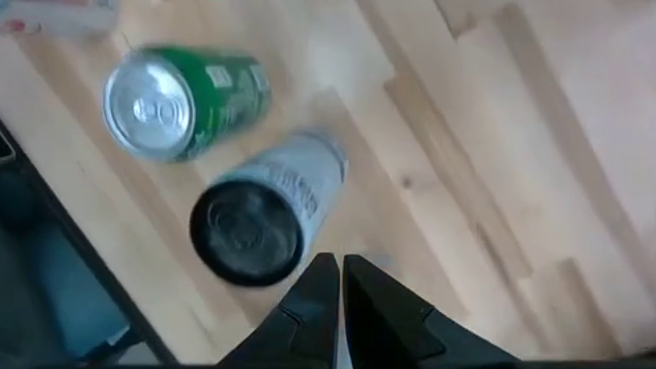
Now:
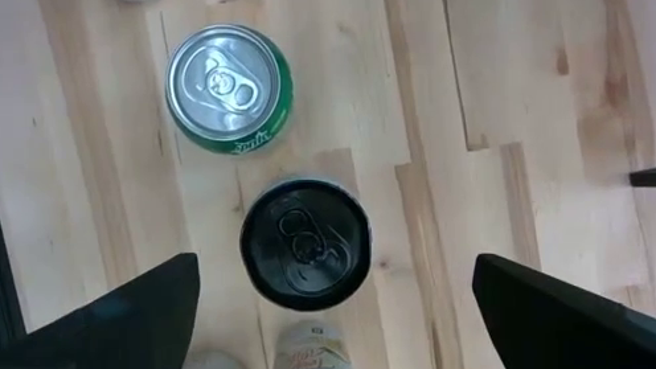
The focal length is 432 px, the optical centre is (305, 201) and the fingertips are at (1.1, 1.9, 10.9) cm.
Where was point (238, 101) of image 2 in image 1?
[166, 117]
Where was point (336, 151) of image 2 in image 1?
[321, 94]
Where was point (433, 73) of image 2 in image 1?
out of view
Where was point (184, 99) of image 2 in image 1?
[129, 132]
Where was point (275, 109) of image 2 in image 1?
[197, 111]
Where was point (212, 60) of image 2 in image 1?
[131, 92]
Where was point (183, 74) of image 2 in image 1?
[117, 112]
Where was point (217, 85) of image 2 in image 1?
[144, 111]
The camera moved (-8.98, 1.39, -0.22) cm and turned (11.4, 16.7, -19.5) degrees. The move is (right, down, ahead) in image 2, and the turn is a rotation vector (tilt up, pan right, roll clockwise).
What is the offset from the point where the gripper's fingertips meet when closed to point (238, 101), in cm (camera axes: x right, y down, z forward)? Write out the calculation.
Match in image 1: (166, 117)
Lens distortion: small
Corrected for the turn = (166, 117) rotated by (-11.4, -16.7, 19.5) degrees = (45, 129)
Disparity in x = 45 − 238 = -193 px
Pixels from centre = 45 − 305 = -260 px
Depth = (focal length × move right − pixels from centre × move ahead) / disparity = (432 × (-8.98) − (-260) × (-0.22)) / (-193) = (-3879.36 − 57.2) / (-193) = -3936.56 / (-193) = 20.4 cm
Right of the camera = (x − centre x) × depth / focal length = (238 − 305) × 20.4 / 432 = -3.2 cm
Down from the camera = (y − centre y) × depth / focal length = (101 − 201) × 20.4 / 432 = -4.7 cm
Offset = (right, down, depth) − fingertips = (-3.2, -4.7, 20.4) − (1.1, 1.9, 10.9) = (-4.3, -6.6, 9.5) cm
If I closed now, would that point be between the fingertips? no
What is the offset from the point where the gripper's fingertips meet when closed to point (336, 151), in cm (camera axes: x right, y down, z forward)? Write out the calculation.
Match in image 1: (321, 94)
Lens distortion: small
Corrected for the turn = (321, 94) rotated by (-11.4, -16.7, 19.5) degrees = (217, 170)
Disparity in x = 217 − 336 = -119 px
Pixels from centre = 217 − 305 = -88 px
Depth = (focal length × move right − pixels from centre × move ahead) / disparity = (432 × (-8.98) − (-88) × (-0.22)) / (-119) = (-3879.36 − 19.36) / (-119) = -3898.72 / (-119) = 32.8 cm
Right of the camera = (x − centre x) × depth / focal length = (336 − 305) × 32.8 / 432 = 2.4 cm
Down from the camera = (y − centre y) × depth / focal length = (151 − 201) × 32.8 / 432 = -3.8 cm
Offset = (right, down, depth) − fingertips = (2.4, -3.8, 32.8) − (1.1, 1.9, 10.9) = (1.3, -5.7, 21.9) cm
If I closed now, would that point be between the fingertips? no
